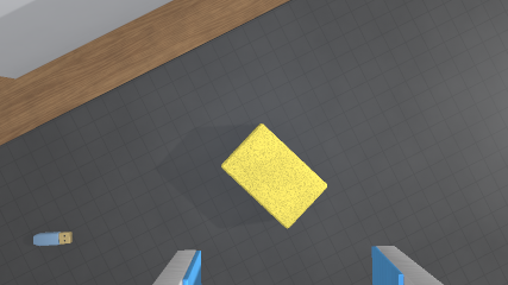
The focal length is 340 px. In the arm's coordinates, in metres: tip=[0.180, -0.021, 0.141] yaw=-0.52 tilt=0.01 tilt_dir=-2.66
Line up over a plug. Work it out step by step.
Plug: pixel (52, 238)
Going straight down, the gripper lands at: (267, 172)
Error right in the image ≈ -0.236 m
Error up in the image ≈ -0.072 m
Image right, in the arm's axes = (cos(yaw), sin(yaw)) = (cos(-0.52), sin(-0.52)) = (0.868, -0.497)
Image up, in the arm's axes = (-sin(yaw), cos(yaw)) = (0.497, 0.868)
Move = error right · image right + error up · image up = -0.236 · (0.868, -0.497) + (-0.072) · (0.497, 0.868) = (-0.241, 0.055) m
Goal = tip + move = (0.180, -0.021) + (-0.241, 0.055) = (-0.061, 0.034) m
Length of the move = √((-0.241)² + 0.055²) = 0.247 m
Lined up before the move (within 0.02 m)? 0.247 ≥ 0.02, so no
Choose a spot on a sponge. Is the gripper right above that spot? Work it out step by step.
Sponge: pixel (274, 176)
Going straight down, the gripper lands at: (267, 172)
Error right in the image ≈ 0.006 m
Error up in the image ≈ -0.004 m
Image right, in the arm's axes = (cos(yaw), sin(yaw)) = (cos(-0.52), sin(-0.52)) = (0.868, -0.497)
Image up, in the arm's axes = (-sin(yaw), cos(yaw)) = (0.497, 0.868)
Move = error right · image right + error up · image up = 0.006 · (0.868, -0.497) + (-0.004) · (0.497, 0.868) = (0.003, -0.006) m
Goal = tip + move = (0.180, -0.021) + (0.003, -0.006) = (0.183, -0.027) m
Length of the move = √(0.003² + (-0.006)²) = 0.007 m
Lined up (within 0.02 m)? 0.007 < 0.02, so yes
